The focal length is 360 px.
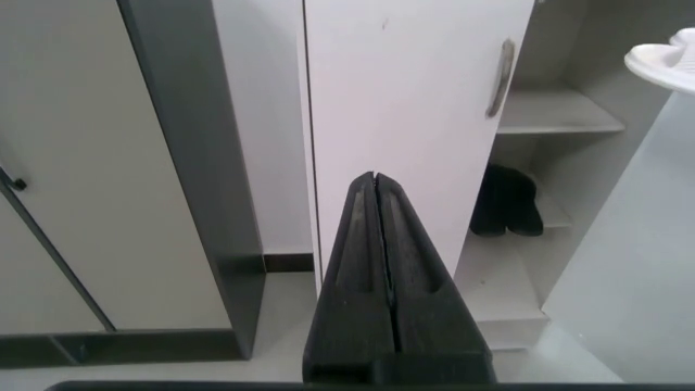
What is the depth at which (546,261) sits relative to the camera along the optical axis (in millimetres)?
731

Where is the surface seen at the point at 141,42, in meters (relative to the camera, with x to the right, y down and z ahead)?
(-0.215, -0.164, 0.370)

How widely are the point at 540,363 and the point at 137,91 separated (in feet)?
2.98

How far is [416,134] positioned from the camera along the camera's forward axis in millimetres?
452

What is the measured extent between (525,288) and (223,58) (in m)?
0.77

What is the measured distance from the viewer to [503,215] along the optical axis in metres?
0.65

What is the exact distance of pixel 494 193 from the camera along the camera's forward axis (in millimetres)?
683

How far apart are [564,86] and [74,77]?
2.444 ft

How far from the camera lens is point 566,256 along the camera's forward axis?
2.183ft

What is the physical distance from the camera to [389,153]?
467 mm

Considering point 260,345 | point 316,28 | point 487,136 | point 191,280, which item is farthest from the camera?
point 260,345

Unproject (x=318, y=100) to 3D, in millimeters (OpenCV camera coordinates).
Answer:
(-33, -116, 417)

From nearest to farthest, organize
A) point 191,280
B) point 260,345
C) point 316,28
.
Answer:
point 316,28 < point 191,280 < point 260,345

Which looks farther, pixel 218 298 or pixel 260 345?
pixel 260 345

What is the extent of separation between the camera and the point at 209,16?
1.851 ft

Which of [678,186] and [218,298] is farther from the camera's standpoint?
[218,298]

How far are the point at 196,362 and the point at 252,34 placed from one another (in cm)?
68.1

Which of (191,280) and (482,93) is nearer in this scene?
(482,93)

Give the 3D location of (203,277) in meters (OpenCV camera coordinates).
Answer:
(-0.242, 0.132, 0.600)

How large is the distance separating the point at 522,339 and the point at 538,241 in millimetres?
222

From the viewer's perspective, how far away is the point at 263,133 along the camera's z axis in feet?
2.38

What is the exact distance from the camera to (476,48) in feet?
1.28

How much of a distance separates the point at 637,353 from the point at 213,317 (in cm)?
73.9
